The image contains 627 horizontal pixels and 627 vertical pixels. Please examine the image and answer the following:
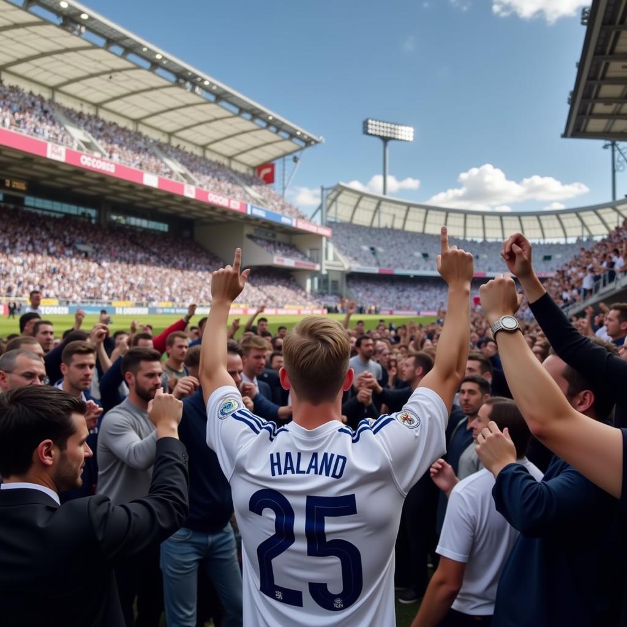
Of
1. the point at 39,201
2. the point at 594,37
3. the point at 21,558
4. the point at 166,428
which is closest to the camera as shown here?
the point at 21,558

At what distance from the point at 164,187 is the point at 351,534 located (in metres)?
36.1

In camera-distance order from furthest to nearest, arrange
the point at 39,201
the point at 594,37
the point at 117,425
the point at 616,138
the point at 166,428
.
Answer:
the point at 39,201 → the point at 616,138 → the point at 594,37 → the point at 117,425 → the point at 166,428

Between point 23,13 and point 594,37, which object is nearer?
point 594,37

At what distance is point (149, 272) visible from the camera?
117 ft

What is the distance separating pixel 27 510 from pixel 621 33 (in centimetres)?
1843

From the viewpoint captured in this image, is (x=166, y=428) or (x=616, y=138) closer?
(x=166, y=428)

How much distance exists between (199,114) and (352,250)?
31.3 metres

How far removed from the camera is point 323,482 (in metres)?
1.52

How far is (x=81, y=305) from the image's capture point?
2775 centimetres

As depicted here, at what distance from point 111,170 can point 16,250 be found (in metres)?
7.53

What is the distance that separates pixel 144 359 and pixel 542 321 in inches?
109

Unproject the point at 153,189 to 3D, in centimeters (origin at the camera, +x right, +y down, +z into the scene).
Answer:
(-1163, -901, 3488)

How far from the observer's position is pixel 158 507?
1778 millimetres

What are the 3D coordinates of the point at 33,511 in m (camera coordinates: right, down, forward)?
(-0.94, 0.66, 1.61)

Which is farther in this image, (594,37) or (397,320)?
(397,320)

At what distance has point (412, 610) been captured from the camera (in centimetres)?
397

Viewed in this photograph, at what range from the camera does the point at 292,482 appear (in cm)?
154

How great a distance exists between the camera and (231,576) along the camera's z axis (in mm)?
3184

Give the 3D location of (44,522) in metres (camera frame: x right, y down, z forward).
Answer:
(-0.89, 0.69, 1.59)

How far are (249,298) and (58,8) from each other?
78.9ft

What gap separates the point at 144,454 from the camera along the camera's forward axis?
303cm

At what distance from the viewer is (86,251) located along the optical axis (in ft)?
111
